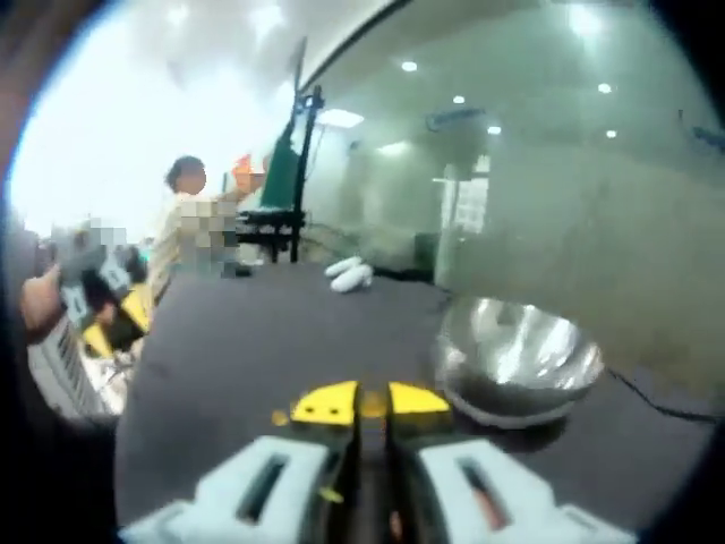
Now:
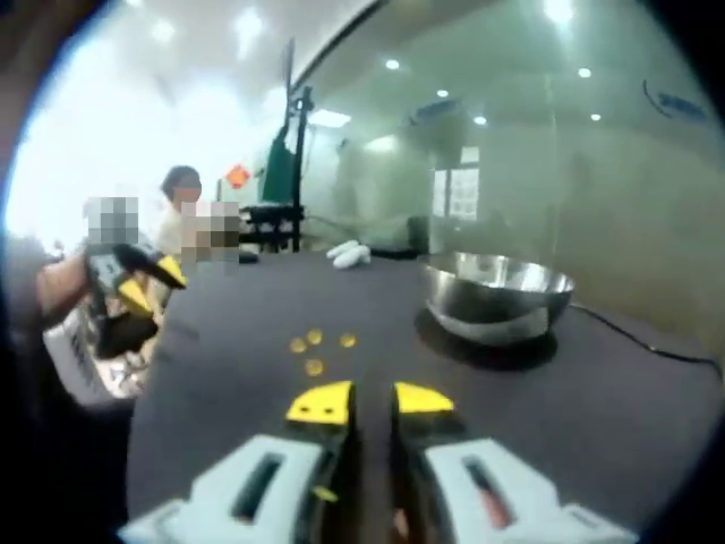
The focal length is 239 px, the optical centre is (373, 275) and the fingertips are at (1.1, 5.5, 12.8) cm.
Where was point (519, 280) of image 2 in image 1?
[541, 341]
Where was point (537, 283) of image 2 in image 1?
[561, 346]
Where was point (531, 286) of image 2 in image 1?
[554, 348]
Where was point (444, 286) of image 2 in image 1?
[455, 354]
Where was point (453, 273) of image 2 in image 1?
[468, 331]
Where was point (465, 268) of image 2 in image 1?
[482, 322]
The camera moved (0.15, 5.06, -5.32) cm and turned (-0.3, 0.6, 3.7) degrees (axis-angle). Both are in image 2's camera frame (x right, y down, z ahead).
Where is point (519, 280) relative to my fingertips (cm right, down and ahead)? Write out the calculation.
Match in image 1: (541, 341)
Lens distortion: too large to triangulate
Depth ≈ 29.7 cm
Right of the camera ≈ 20.9 cm
Down from the camera ≈ 0.8 cm
From the fingertips = (right, down, depth) − fingertips = (20.9, 0.8, 29.7) − (1.1, 5.5, 12.8) = (19.8, -4.7, 16.9) cm
Is that point where the fingertips would close? no
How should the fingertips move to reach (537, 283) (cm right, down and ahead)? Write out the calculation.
Match in image 1: (561, 346)
Lens distortion: too large to triangulate
Depth ≈ 26.6 cm
Right of the camera ≈ 22.0 cm
Down from the camera ≈ 1.2 cm
From the fingertips = (right, down, depth) − fingertips = (22.0, 1.2, 26.6) − (1.1, 5.5, 12.8) = (20.9, -4.3, 13.8) cm
Is that point where the fingertips would close? no
